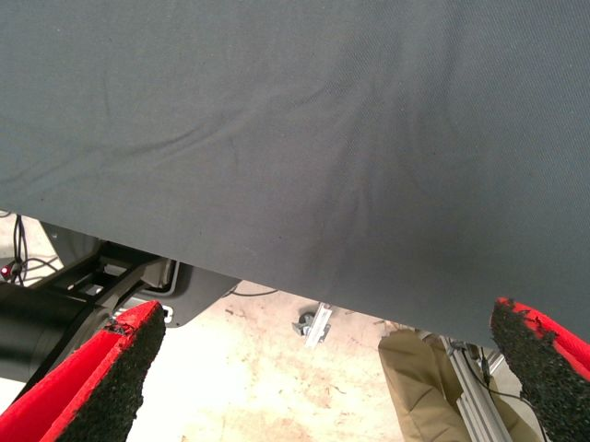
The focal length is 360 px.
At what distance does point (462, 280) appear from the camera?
25.9 cm

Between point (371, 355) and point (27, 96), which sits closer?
point (27, 96)

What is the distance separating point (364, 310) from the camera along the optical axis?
0.274m

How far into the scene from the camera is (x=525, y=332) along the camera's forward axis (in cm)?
8.4

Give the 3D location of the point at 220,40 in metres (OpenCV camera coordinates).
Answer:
(-0.045, -0.099, 0.197)

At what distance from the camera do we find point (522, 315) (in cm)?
8.6

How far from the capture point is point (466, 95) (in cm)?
20.6

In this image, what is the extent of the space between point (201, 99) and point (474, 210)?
0.189m

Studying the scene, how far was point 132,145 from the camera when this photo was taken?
8.81 inches

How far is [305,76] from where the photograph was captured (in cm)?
20.4

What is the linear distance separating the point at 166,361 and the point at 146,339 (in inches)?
62.35

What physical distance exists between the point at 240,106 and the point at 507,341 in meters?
0.180

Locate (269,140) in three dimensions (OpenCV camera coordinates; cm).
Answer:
(-1.9, -4.7, 22.1)

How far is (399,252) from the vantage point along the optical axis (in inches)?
9.89

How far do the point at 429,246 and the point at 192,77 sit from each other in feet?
0.621

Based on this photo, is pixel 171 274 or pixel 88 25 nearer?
pixel 88 25

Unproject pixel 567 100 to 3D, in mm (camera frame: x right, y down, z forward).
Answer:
(156, -68, 204)

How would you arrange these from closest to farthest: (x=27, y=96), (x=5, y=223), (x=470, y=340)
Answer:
(x=27, y=96) → (x=470, y=340) → (x=5, y=223)

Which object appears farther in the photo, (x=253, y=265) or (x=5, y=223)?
(x=5, y=223)

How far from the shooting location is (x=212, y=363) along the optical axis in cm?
145.9

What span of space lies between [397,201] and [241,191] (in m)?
0.104

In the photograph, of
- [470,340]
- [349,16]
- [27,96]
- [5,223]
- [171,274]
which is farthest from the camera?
[5,223]
